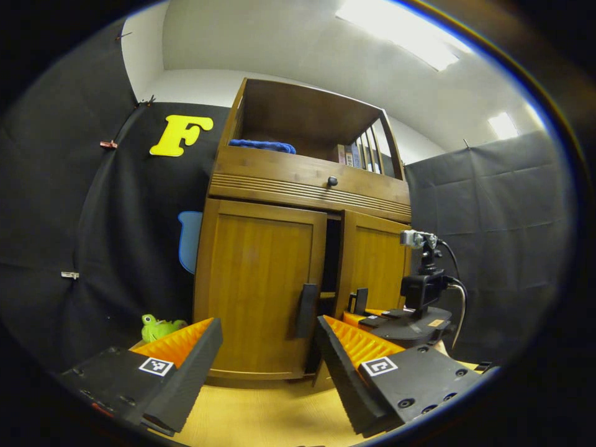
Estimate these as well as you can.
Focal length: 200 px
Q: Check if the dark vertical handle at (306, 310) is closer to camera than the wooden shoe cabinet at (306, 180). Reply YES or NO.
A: YES
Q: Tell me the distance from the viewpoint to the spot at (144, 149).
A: 0.705 meters
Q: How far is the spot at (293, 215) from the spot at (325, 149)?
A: 0.676 meters
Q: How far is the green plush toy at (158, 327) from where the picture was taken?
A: 0.376 meters
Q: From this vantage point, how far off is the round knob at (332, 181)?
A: 0.475 meters
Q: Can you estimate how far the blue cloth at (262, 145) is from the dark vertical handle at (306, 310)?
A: 0.492 meters
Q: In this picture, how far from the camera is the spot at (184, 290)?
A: 0.727 meters
